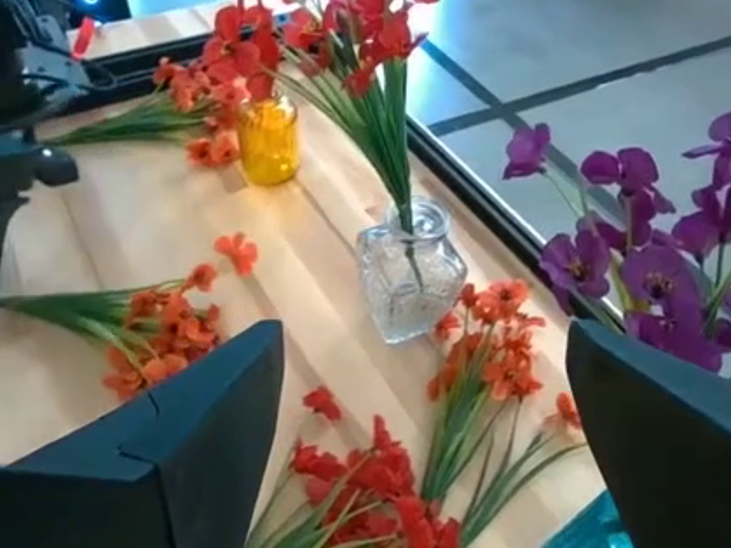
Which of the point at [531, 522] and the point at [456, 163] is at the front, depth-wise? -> the point at [531, 522]
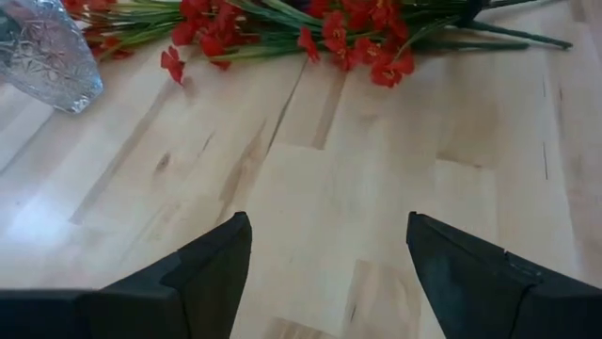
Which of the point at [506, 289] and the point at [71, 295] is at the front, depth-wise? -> the point at [71, 295]
